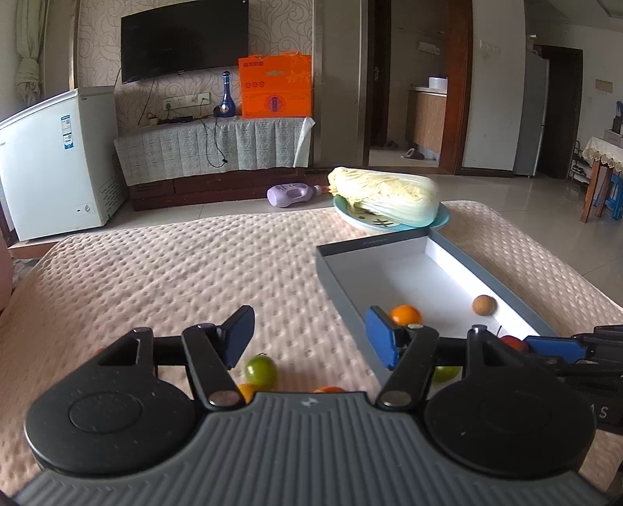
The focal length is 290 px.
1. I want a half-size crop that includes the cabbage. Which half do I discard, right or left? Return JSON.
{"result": "left"}
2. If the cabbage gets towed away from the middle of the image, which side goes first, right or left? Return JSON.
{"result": "right"}
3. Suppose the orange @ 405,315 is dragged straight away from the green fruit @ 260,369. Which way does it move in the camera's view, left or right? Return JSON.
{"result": "right"}
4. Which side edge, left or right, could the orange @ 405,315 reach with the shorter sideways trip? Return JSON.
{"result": "right"}
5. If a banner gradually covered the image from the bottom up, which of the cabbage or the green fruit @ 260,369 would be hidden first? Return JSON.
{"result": "the green fruit"}
